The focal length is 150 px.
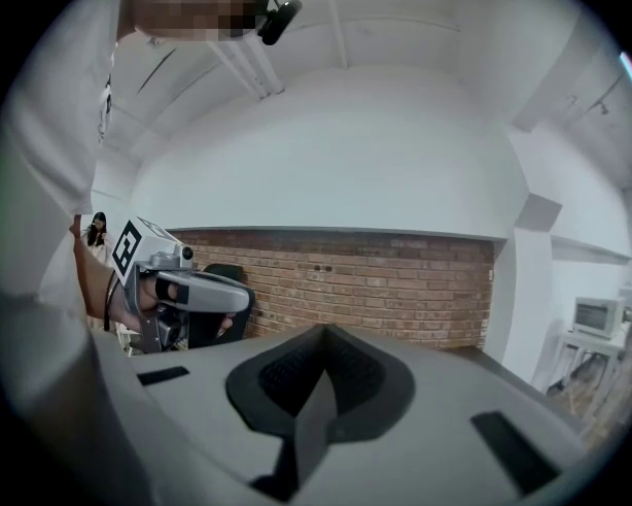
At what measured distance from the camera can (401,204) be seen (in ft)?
2.34

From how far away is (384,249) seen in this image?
847mm

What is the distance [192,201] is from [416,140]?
1835 millimetres

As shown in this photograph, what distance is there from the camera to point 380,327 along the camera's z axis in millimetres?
808

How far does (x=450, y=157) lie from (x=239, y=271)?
5.123 ft

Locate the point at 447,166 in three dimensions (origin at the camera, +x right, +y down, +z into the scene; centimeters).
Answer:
(74.7, -49.7, 64.9)

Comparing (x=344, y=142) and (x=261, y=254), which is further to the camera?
(x=261, y=254)

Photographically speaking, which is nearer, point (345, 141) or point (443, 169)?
point (443, 169)

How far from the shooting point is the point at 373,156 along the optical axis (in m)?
0.78

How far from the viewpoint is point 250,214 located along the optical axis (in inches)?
38.04

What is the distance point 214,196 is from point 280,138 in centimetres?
69.1

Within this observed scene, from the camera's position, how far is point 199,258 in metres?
1.27

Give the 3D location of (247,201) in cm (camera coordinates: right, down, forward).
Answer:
(-46.9, -34.9, 98.9)

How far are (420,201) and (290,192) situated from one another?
2.402 ft

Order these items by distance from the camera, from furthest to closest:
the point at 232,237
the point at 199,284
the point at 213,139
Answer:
the point at 213,139 > the point at 232,237 > the point at 199,284

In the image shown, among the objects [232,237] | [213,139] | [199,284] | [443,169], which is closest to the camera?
[199,284]

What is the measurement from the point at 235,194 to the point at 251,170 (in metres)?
0.21

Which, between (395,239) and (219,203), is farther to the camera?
(219,203)

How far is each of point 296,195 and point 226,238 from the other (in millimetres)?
723

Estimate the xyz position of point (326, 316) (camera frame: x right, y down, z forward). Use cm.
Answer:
(6.3, 38.7, 90.2)

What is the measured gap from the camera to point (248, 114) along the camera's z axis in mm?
1155

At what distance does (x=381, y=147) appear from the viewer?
2.512 feet

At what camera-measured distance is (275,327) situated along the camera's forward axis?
0.99 m
